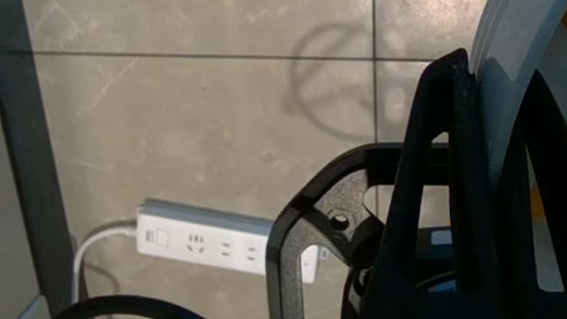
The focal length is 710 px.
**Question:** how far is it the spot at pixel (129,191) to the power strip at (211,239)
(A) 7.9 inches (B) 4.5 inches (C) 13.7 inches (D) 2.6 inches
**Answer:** (B) 4.5 inches

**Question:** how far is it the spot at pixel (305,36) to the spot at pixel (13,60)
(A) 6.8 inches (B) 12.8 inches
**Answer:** (B) 12.8 inches

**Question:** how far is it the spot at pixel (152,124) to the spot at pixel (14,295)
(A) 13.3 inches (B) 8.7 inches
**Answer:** (B) 8.7 inches

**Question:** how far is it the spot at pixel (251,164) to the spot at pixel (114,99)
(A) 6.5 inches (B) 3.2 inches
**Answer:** (A) 6.5 inches

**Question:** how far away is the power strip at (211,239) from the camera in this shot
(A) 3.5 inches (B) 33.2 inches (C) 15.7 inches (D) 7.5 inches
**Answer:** (B) 33.2 inches

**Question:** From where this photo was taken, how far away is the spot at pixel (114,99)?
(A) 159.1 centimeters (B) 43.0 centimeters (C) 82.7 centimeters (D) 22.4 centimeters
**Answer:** (C) 82.7 centimeters

